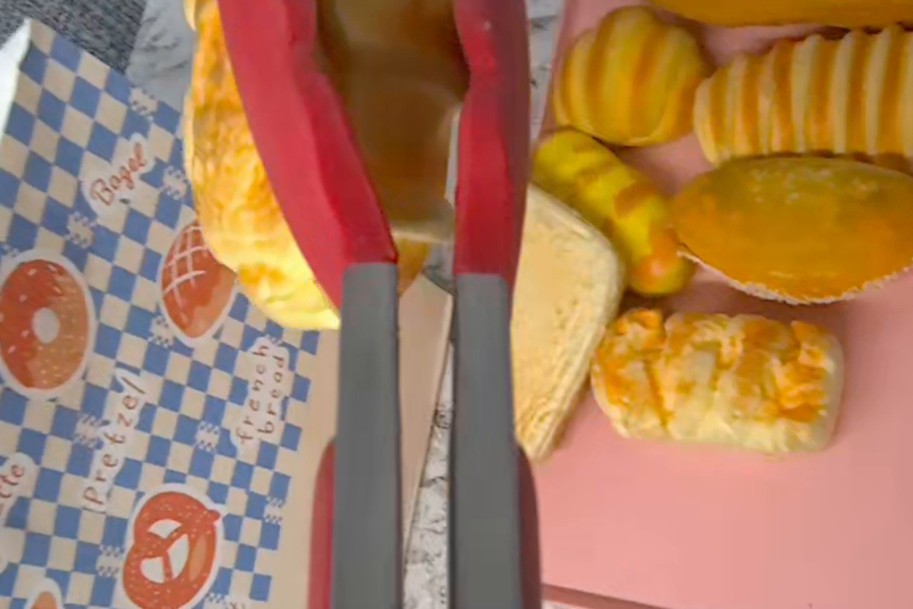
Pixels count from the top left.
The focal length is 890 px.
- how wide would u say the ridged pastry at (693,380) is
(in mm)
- 57 millimeters
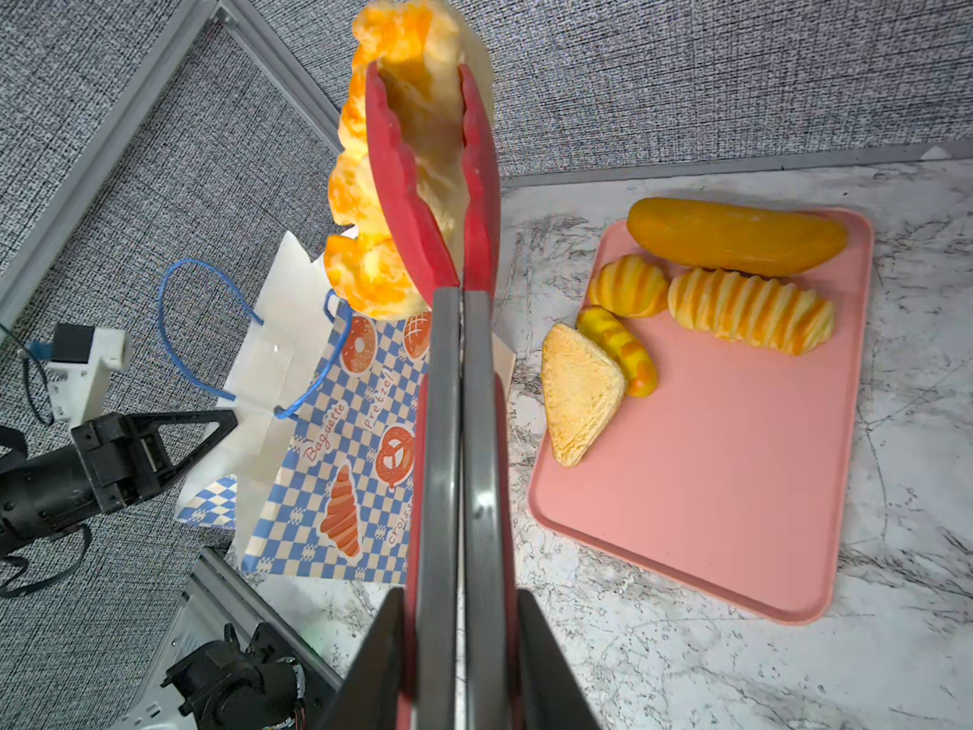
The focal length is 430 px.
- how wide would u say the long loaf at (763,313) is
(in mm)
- 61 millimeters
